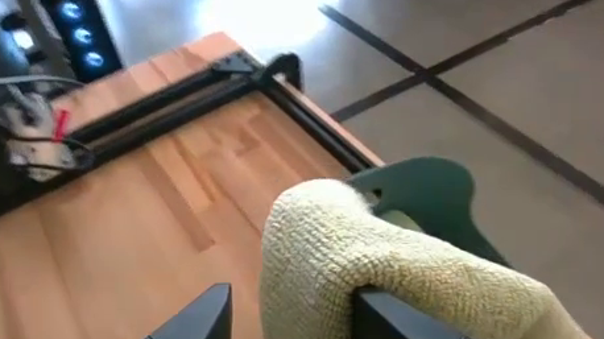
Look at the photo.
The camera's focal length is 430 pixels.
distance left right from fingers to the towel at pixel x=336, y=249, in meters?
0.009 meters to the right, more or less.
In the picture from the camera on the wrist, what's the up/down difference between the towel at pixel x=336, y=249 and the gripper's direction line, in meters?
Go 0.013 meters up.
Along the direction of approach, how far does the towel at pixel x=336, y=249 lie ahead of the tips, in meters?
0.006 meters from the fingertips.
